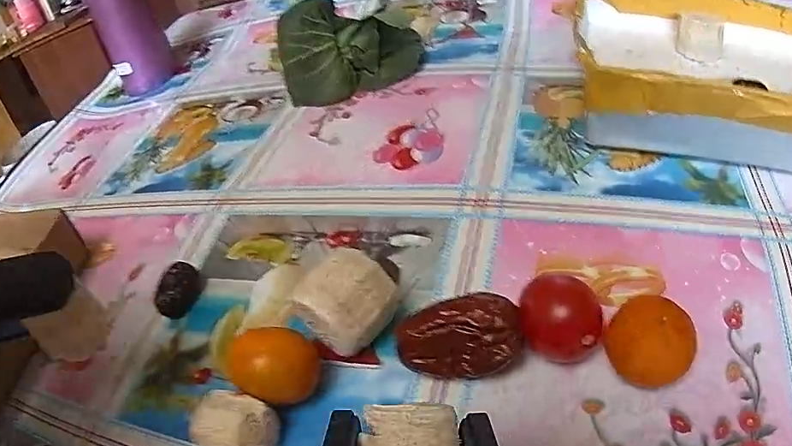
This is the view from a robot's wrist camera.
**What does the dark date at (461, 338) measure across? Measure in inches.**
1.1 in

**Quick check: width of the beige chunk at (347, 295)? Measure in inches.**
1.3 in

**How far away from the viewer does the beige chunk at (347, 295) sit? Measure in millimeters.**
184 mm

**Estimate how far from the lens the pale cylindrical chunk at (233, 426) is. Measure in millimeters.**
163 mm

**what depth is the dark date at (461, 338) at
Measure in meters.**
0.173 m

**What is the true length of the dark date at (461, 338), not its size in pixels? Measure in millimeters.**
42 mm

